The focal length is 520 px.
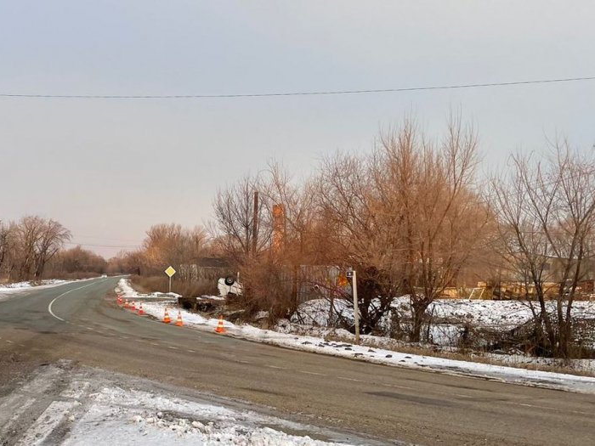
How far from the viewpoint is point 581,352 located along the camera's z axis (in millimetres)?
16869

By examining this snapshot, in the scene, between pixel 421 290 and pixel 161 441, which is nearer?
pixel 161 441

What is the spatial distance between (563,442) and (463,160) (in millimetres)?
14274

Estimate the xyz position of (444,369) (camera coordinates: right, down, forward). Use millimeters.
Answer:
(3789, 3800, 13387)

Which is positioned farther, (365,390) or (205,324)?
(205,324)

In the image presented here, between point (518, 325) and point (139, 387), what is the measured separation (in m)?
13.9

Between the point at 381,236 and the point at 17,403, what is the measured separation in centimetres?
1462

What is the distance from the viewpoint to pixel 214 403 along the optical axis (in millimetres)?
8057

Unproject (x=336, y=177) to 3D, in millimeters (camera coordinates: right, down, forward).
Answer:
(1634, -1932, 21951)

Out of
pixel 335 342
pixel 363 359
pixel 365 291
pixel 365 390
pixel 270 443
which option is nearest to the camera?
pixel 270 443

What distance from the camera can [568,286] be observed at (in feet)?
56.1

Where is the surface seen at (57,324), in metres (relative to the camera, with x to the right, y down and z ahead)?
(-9.49, 4.00, 20.88)

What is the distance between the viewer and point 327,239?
22.0 meters

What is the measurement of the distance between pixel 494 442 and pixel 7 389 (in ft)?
24.8

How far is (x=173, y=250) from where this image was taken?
71058 mm

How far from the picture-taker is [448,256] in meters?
19.1

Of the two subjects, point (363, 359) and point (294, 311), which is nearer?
point (363, 359)

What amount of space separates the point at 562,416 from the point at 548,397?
6.78 ft

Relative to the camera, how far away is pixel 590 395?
10.7m

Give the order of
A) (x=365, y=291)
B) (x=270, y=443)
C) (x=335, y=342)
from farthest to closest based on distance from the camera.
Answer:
(x=365, y=291), (x=335, y=342), (x=270, y=443)

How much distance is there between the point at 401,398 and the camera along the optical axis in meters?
9.13

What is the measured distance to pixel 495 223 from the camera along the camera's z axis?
1822 centimetres

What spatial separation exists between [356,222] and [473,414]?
13.3 m
